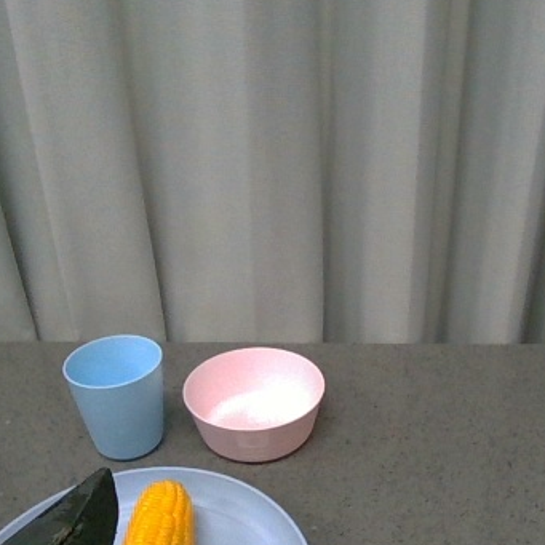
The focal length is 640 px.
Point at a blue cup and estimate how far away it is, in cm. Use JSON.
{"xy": [115, 358], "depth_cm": 54.1}
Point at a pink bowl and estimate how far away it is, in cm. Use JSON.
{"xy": [251, 398], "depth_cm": 59.1}
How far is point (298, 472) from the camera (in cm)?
51.6
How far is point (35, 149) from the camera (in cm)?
56.6
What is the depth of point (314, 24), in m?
0.551
